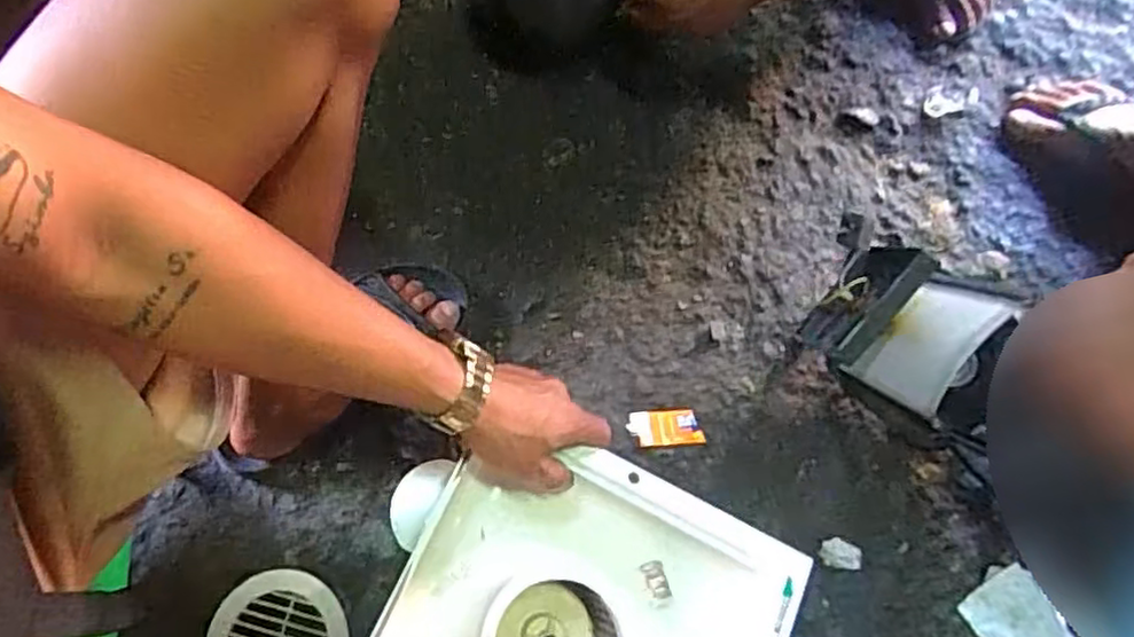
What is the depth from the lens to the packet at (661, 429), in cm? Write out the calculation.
Edge pixels: (627, 431), (699, 426)
True size across the view ~ 7.2 cm
Apparent size = sqrt((699 - 627)**2 + (431 - 426)**2) = 72 px
Focal length ~ 740 px
Depth = focal length * true size / apparent size = 740 * 7.2 / 72 = 74.0 cm
